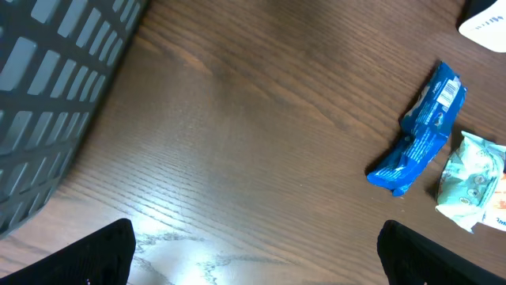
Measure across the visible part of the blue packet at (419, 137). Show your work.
Physical size ≈ 15.9 cm
Endpoints: (385, 187), (459, 79)
Size in the image = sqrt((459 - 385)^2 + (187 - 79)^2) = 131 px
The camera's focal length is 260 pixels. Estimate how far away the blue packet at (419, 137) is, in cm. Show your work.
Distance = focal length * physical size / size in the image = 260 * 15.9 / 131 = 31.6 cm
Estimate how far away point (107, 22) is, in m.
0.209
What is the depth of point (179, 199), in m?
0.292
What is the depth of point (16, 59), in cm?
13.3
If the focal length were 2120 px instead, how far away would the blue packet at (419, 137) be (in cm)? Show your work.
Distance = focal length * physical size / size in the image = 2120 * 15.9 / 131 = 257.3 cm
